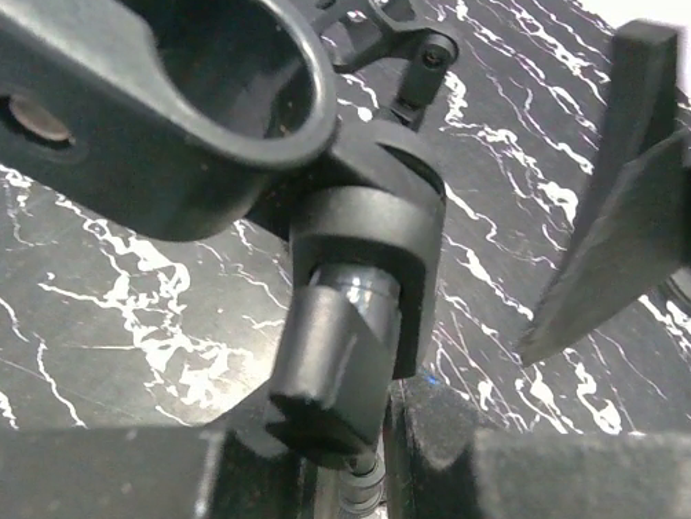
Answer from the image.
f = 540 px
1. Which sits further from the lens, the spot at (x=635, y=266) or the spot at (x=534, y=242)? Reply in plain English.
The spot at (x=534, y=242) is the more distant one.
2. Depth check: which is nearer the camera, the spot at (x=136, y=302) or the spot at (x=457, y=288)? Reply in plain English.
That would be the spot at (x=136, y=302).
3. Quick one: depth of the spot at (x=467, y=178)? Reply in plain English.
I'd say 18.7 inches.
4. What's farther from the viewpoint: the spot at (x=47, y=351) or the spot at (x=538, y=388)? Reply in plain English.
That's the spot at (x=538, y=388).
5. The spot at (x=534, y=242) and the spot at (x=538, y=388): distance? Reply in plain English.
5.1 inches
